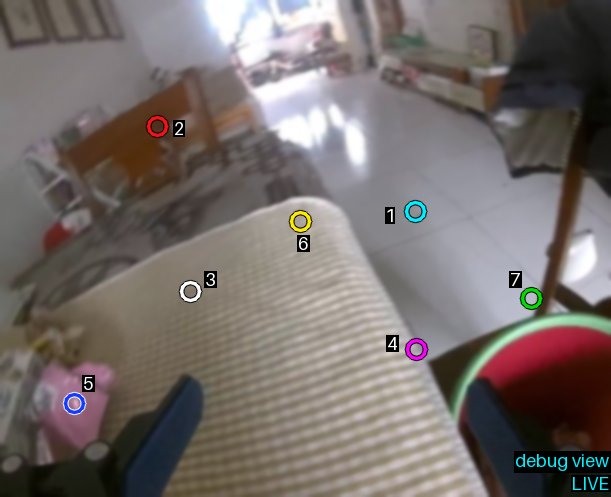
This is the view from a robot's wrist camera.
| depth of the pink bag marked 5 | 9 in. |
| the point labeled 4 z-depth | 9 in. |
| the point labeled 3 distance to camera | 15 in. |
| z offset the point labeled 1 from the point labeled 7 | 23 in. |
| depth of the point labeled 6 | 16 in. |
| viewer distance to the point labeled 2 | 29 in. |
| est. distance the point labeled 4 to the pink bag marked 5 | 12 in. |
